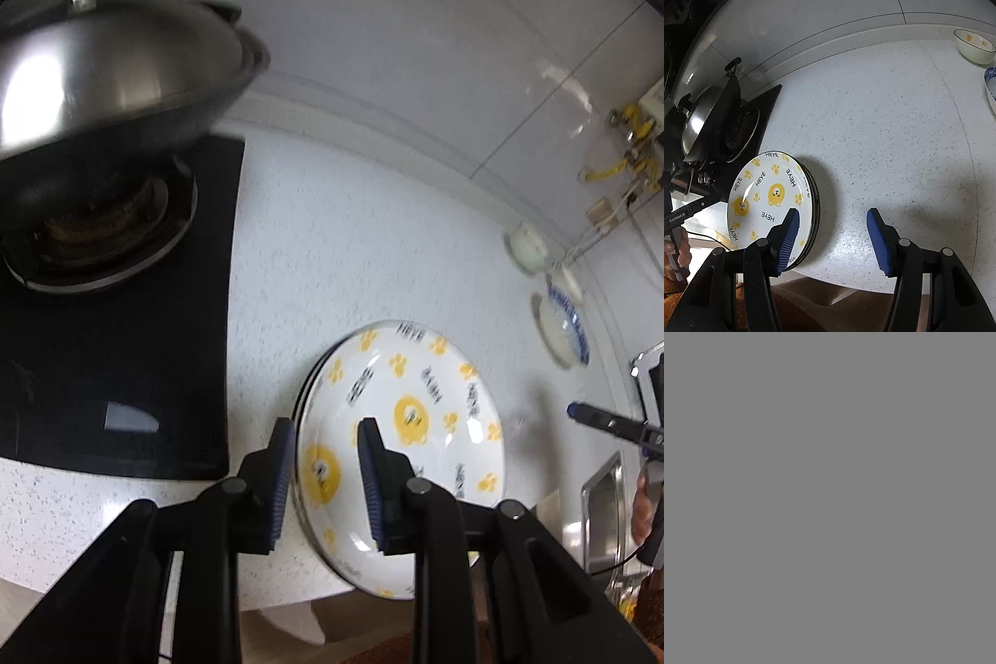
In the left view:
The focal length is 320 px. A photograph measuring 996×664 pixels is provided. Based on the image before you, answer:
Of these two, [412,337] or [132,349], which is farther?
[412,337]

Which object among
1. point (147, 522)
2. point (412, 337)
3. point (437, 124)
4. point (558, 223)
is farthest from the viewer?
point (558, 223)

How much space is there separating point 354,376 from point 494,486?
173 mm

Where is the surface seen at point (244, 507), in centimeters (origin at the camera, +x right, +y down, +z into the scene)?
(-2.3, 4.7, 7.3)

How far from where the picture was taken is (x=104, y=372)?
173mm

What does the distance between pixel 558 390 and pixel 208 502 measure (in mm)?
579

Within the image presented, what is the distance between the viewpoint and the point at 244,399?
21.8cm

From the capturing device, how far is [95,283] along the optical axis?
18.5 centimetres

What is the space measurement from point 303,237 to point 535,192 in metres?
0.603

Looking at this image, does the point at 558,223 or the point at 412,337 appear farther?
the point at 558,223

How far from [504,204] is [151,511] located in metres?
0.772

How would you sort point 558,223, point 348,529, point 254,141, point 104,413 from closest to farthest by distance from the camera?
point 104,413
point 348,529
point 254,141
point 558,223

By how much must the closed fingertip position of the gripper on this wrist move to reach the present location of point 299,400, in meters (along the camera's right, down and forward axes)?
(-0.021, 0.010, 0.097)

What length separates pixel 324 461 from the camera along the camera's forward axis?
200 mm

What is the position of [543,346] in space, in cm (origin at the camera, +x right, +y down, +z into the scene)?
(38.4, 2.2, 48.0)

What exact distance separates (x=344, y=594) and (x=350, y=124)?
580mm

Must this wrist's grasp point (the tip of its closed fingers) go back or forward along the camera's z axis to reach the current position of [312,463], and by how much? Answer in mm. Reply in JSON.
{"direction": "forward", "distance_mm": 61}

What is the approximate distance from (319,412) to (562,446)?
0.451 m

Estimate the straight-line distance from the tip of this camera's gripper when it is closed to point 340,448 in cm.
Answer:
9.5

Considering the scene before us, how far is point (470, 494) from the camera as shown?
0.794ft

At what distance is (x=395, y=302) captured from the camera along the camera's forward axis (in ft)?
1.099

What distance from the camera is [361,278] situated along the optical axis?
326mm

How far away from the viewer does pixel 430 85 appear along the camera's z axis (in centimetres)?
35.7

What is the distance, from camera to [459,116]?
409 mm

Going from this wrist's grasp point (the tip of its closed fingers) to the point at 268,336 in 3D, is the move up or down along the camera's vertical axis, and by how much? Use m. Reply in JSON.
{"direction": "up", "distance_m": 0.037}

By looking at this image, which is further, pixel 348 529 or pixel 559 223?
pixel 559 223

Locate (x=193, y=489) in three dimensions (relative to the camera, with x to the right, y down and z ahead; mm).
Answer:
(-91, 102, 174)
